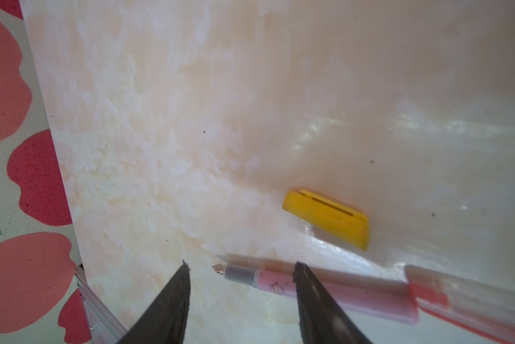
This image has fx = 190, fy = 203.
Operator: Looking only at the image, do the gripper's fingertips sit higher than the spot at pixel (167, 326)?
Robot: Yes.
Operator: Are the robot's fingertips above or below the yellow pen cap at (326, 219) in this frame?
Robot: Below.
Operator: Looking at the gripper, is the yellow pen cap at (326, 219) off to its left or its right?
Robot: Right.
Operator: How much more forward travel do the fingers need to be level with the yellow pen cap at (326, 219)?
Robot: 1.1 cm.
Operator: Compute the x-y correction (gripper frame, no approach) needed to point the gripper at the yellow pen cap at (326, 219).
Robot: Right 4.3 cm and up 2.2 cm.
